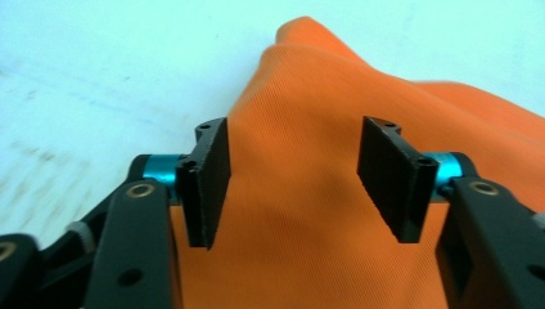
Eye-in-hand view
Give me the range from the camera to the cloth at (296, 97). 126 mm
What's the z-distance of the spot at pixel (98, 215) from the camera? 72 mm
What's the depth of the spot at pixel (247, 250) in this frame? 131 mm
Roughly how far is the cloth at (296, 97) from the spot at pixel (62, 155) in the actual scene? 129 mm
Compare the depth of the spot at pixel (62, 155) and the spot at pixel (208, 156); which is closer to the camera? the spot at pixel (208, 156)
From this vantage point, how far off is the spot at pixel (139, 143)? 151 mm
